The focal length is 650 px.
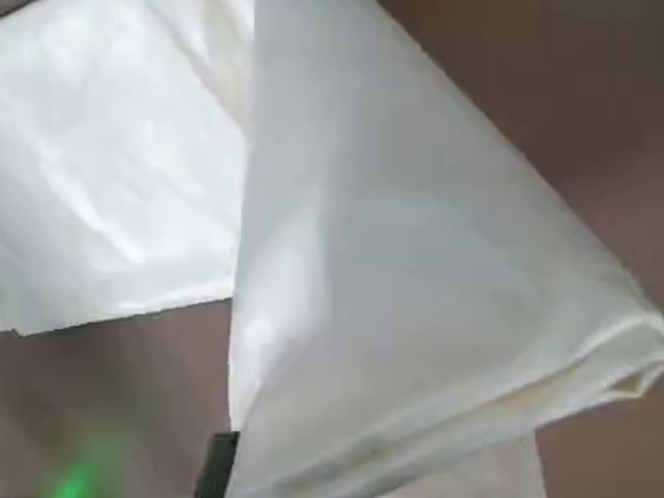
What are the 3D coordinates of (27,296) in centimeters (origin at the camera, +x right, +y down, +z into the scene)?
(-26.4, 4.1, 54.7)

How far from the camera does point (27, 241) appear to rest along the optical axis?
50.7 centimetres

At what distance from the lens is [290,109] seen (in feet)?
0.765

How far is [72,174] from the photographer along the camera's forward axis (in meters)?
0.455

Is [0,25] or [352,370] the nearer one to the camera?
[352,370]

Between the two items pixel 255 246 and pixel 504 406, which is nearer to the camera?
pixel 504 406

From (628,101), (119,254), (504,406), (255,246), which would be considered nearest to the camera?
(504,406)

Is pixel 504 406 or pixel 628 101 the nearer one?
pixel 504 406

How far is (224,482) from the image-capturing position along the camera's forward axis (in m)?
0.125

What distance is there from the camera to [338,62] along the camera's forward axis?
0.765 ft

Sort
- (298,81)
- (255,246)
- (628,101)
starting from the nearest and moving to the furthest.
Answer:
(255,246) → (298,81) → (628,101)

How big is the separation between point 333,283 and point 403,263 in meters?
0.020

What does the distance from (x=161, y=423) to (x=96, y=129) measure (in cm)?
32.8

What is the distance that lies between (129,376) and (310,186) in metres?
0.460

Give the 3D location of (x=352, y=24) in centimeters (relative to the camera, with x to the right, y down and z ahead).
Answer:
(0.7, -8.4, 24.0)

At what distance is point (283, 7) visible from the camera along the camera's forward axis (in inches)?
9.68

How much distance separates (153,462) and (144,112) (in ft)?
1.375

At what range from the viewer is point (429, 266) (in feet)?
0.576

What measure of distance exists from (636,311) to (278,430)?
0.293 feet

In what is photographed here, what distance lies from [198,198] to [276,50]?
0.208 metres

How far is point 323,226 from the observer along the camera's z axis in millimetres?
192

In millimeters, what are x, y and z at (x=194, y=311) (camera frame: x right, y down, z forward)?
(-112, 51, 525)

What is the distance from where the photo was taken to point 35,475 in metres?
0.771
